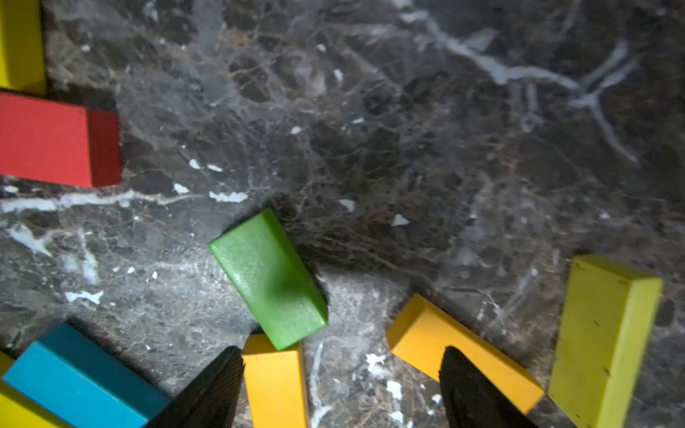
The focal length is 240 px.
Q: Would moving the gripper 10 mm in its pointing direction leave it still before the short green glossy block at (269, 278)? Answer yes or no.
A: Yes
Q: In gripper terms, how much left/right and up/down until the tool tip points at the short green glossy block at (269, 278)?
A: The move is 33 mm left and 15 mm up.
